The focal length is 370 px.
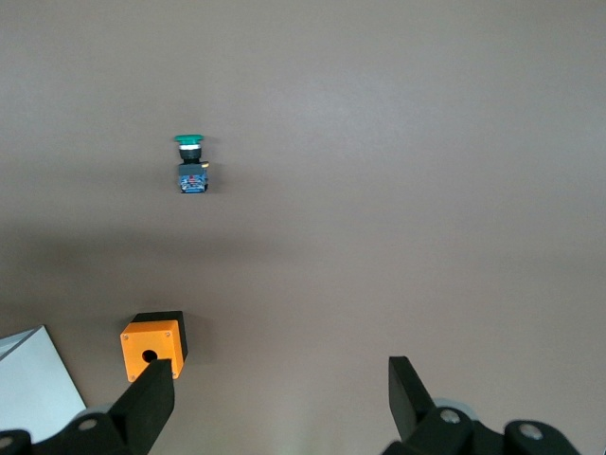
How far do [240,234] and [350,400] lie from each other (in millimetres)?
349

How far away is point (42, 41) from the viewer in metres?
0.472

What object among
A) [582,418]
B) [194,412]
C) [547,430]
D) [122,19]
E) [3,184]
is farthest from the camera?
[582,418]

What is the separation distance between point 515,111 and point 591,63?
0.402 feet

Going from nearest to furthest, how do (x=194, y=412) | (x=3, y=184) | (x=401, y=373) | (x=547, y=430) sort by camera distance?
(x=547, y=430), (x=401, y=373), (x=3, y=184), (x=194, y=412)

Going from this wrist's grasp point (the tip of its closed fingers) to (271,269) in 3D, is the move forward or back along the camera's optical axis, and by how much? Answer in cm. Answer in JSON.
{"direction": "forward", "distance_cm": 40.3}

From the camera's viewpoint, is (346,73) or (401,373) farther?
(346,73)

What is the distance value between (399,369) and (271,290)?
0.450 meters

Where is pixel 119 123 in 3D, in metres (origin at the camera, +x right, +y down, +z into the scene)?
(-0.256, -0.145, 0.503)

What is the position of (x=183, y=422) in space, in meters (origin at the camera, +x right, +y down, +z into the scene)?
(-0.209, 0.331, 0.623)

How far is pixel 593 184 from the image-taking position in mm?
567

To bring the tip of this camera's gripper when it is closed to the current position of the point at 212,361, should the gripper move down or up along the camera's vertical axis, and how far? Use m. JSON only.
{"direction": "down", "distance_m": 0.157}

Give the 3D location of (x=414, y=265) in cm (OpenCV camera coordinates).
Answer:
(17.3, 5.9, 58.1)

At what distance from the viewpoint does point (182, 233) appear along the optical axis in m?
0.545

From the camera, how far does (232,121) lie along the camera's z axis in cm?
51.2

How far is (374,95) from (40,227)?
1.701ft

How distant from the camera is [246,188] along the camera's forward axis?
0.535 m

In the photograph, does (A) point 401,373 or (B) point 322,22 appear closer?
(A) point 401,373

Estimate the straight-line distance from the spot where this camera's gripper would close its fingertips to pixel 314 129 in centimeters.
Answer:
41.1

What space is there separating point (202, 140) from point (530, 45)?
482 mm

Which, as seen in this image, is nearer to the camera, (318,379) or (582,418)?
(318,379)

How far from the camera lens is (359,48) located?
1.636 feet

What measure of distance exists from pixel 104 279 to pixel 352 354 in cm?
41.1

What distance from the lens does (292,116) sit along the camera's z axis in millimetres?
515

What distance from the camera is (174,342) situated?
523 mm

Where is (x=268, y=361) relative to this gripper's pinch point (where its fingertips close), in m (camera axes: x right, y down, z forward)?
(-0.050, 0.160, 0.442)

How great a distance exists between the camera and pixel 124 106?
49.7 centimetres
